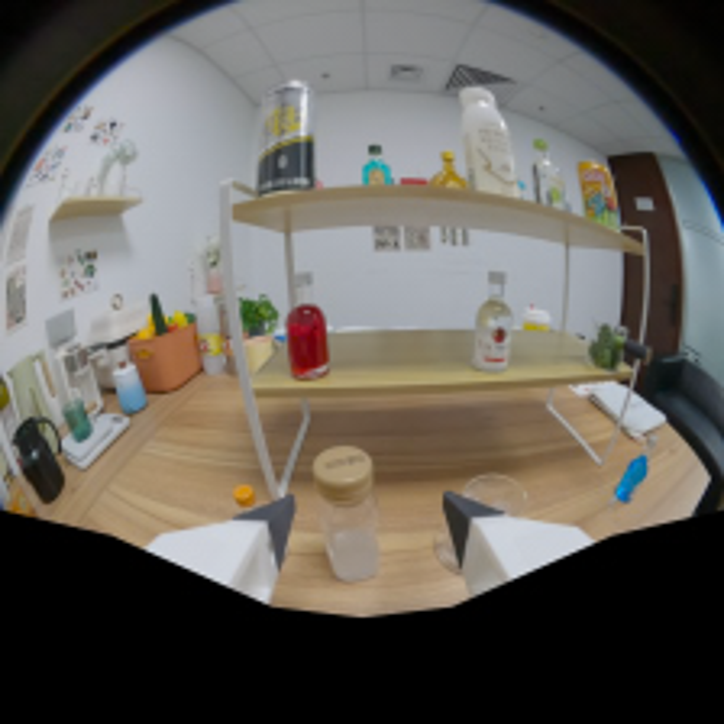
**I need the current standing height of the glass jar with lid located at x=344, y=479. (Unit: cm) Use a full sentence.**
In this pose, the height of the glass jar with lid located at x=344, y=479 is 14.7 cm.

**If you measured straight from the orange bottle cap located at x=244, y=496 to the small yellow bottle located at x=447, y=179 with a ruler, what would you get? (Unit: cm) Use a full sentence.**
From the orange bottle cap located at x=244, y=496 to the small yellow bottle located at x=447, y=179 it is 41.0 cm.

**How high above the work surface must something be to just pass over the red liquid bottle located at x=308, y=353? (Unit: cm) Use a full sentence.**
The top of the red liquid bottle located at x=308, y=353 is 24.9 cm above the work surface.

